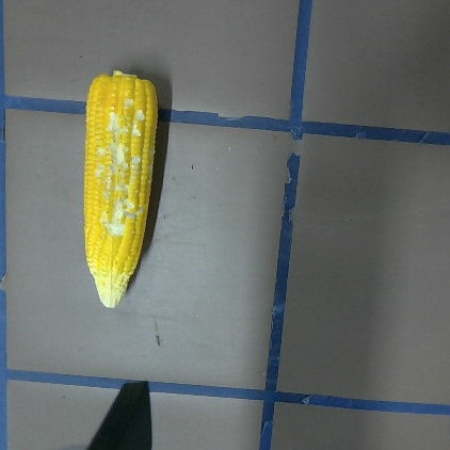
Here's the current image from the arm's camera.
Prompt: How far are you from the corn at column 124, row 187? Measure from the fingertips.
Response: 0.24 m

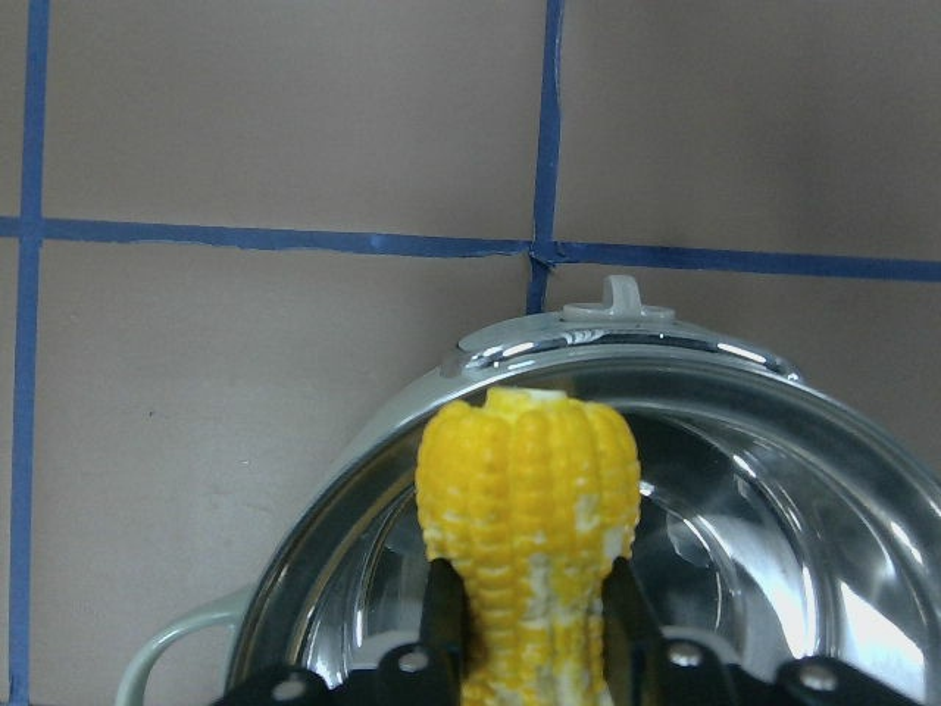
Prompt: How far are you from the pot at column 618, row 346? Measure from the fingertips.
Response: 0.08 m

